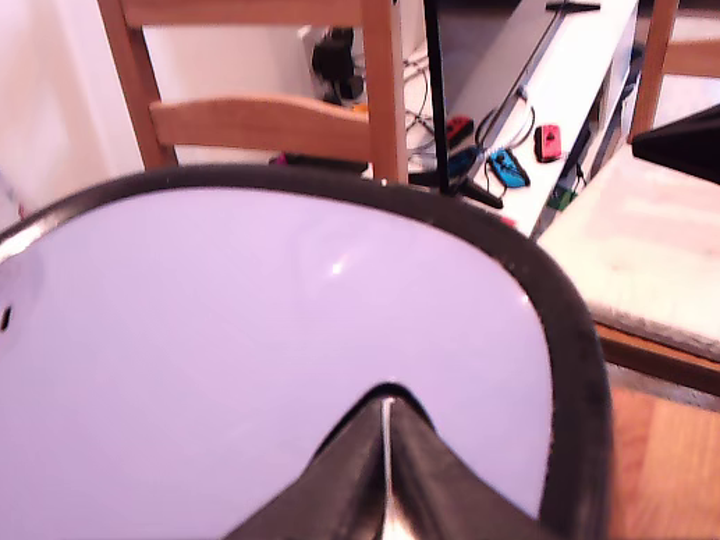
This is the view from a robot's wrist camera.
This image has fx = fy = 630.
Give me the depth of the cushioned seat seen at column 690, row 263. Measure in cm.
About 74.1 cm from the camera.
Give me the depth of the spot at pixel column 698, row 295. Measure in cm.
About 70.1 cm from the camera.
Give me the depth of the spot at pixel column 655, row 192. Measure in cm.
About 85.2 cm from the camera.
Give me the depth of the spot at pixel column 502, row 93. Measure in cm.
About 109.7 cm from the camera.
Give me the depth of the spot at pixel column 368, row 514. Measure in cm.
About 10.1 cm from the camera.
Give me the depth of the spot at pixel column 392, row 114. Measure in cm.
About 54.1 cm from the camera.
